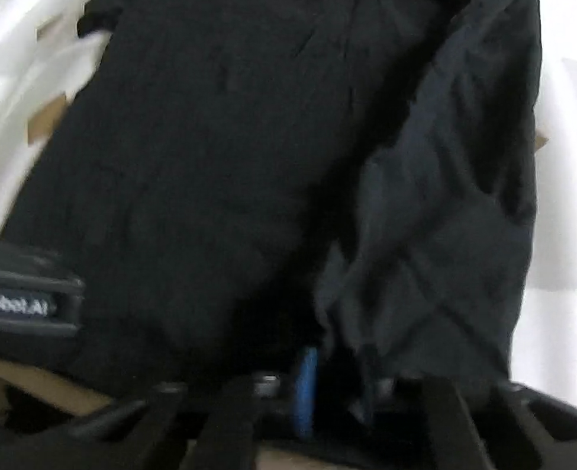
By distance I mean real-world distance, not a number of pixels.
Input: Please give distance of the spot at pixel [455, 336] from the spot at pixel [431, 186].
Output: 8.0 centimeters
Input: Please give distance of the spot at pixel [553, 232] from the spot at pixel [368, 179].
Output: 9.9 centimeters
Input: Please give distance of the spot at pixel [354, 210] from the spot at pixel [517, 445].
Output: 15.0 centimeters
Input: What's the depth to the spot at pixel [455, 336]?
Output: 17.5 centimeters
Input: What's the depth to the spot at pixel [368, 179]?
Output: 21.3 centimeters
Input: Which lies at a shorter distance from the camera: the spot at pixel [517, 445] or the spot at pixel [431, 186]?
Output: The spot at pixel [517, 445]
